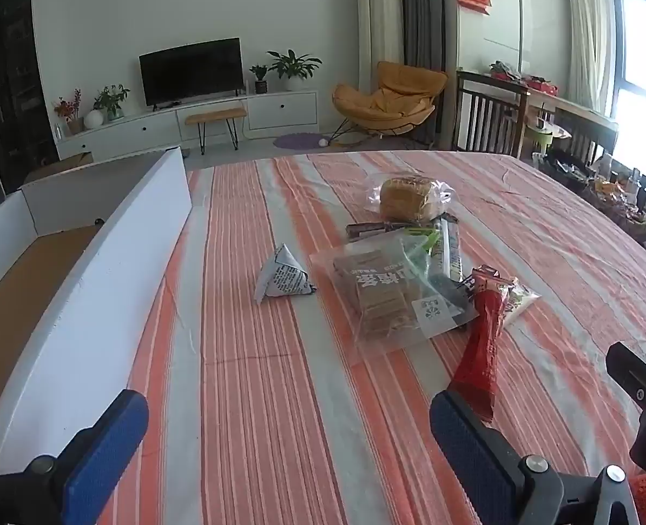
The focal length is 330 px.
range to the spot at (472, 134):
225 cm
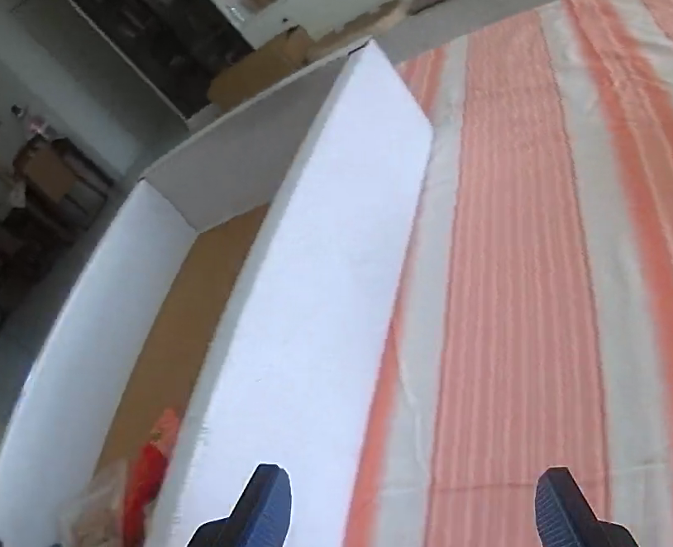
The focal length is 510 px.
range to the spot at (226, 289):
45 cm
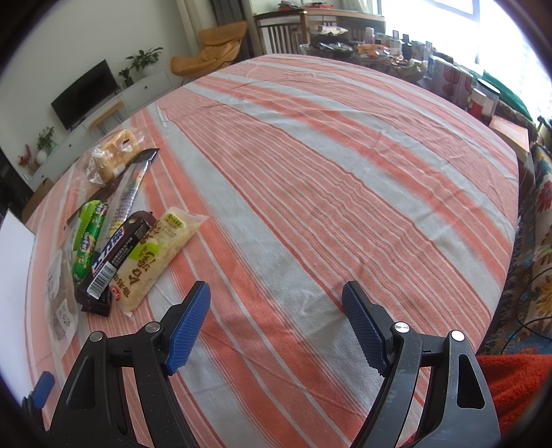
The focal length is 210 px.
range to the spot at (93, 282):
12 cm
